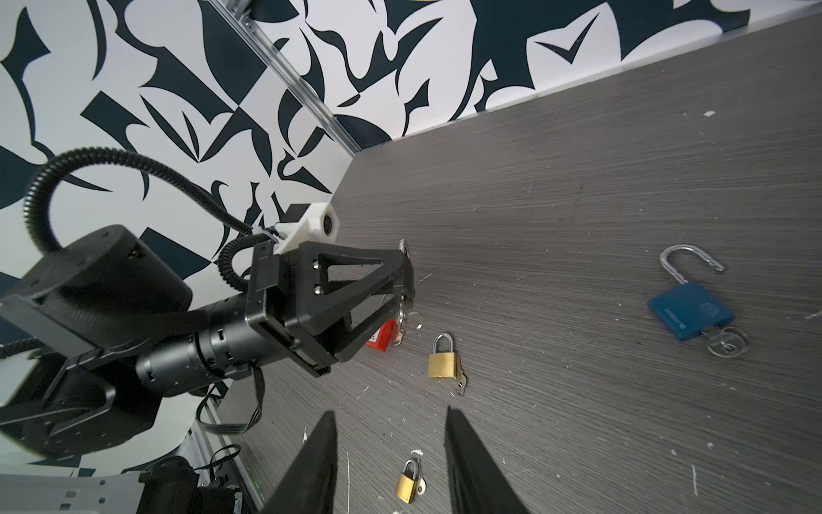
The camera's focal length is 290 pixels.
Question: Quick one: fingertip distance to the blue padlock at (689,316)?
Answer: 274 millimeters.

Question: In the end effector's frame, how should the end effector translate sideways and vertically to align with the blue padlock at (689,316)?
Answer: 240 millimeters to the right and 53 millimeters down.

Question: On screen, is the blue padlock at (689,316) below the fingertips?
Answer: No.

